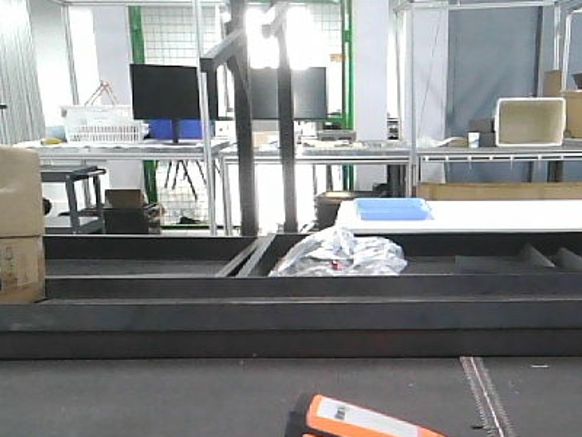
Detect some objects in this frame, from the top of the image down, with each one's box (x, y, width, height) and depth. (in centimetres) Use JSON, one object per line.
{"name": "blue flat box", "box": [355, 198, 77, 22], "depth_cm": 235.4}
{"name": "clear plastic bag", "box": [269, 226, 138, 51], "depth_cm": 169.9}

